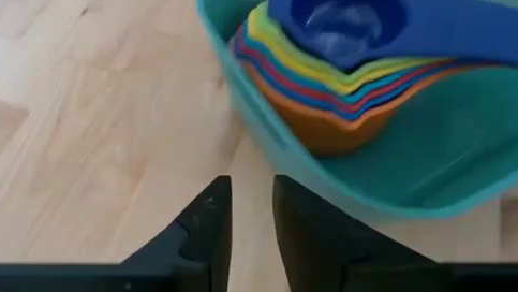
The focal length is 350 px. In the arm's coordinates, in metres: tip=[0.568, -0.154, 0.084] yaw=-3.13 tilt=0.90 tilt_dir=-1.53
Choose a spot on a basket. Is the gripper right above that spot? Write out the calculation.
Basket: at (431, 171)
Spot straight below the gripper: (245, 251)
Gap right in the picture ≈ 0.100 m
Gap up in the picture ≈ 0.040 m
Picture right, in the arm's axes = (cos(yaw), sin(yaw)) = (cos(-3.13), sin(-3.13)) = (-1.000, -0.012)
Picture up, in the arm's axes = (-sin(yaw), cos(yaw)) = (0.012, -1.000)
Move = gap right × picture right + gap up × picture up = 0.100 × (-1.000, -0.012) + 0.040 × (0.012, -1.000) = (-0.100, -0.041) m
Target = tip + move = (0.568, -0.154) + (-0.100, -0.041) = (0.468, -0.195) m
Length of the move = √((-0.100)² + (-0.041)²) = 0.108 m
Lined up (within 0.02 m)? 0.108 ≥ 0.02, so no
